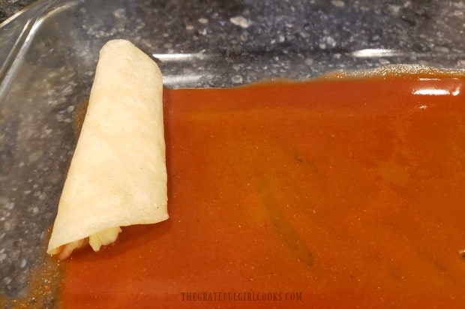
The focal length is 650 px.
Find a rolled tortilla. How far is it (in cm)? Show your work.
Position in the image: (115, 155)
Opposite edges: (94, 250), (140, 50)
Size in pixels = √((140 − 94)² + (250 − 50)²) = 205 px
Real size ≈ 13.0 cm
Distance = focal length × real size / size in pixels = 650 × 13.0 / 205 = 41.2 cm
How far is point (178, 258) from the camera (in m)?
0.412
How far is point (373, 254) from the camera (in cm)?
41.5
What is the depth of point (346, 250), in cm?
41.6
